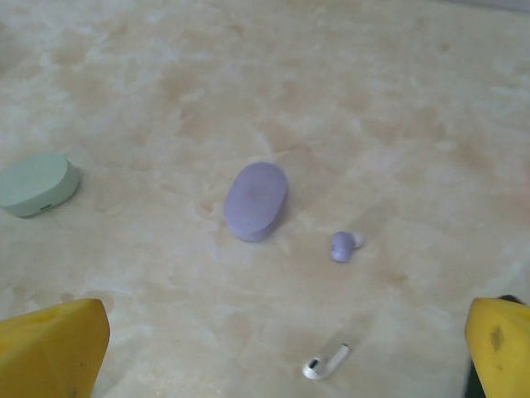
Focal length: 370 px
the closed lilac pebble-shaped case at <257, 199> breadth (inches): 1.6
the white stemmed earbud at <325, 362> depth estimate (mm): 228
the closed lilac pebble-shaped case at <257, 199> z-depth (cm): 26.2
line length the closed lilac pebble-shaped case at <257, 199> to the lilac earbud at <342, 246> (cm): 6.9
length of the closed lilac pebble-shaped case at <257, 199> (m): 0.062
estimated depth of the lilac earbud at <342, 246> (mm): 256
